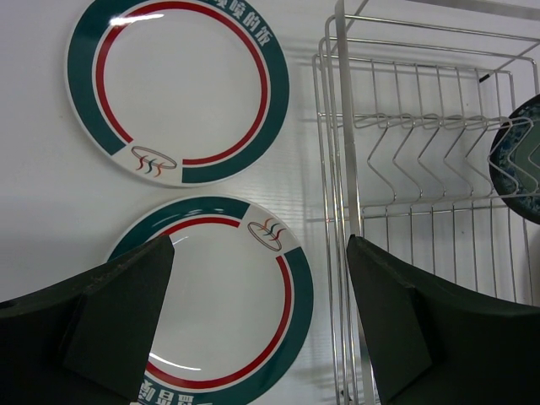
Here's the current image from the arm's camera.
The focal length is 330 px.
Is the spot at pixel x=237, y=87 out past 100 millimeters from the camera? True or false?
true
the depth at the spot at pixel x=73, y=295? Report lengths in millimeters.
81 millimeters
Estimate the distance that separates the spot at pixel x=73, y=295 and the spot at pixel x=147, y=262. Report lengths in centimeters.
4.0 centimeters
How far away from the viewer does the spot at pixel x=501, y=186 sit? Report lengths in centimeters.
36.2 centimeters
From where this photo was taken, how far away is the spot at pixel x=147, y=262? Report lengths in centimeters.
12.1 centimeters
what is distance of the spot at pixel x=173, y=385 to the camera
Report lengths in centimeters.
29.3 centimeters
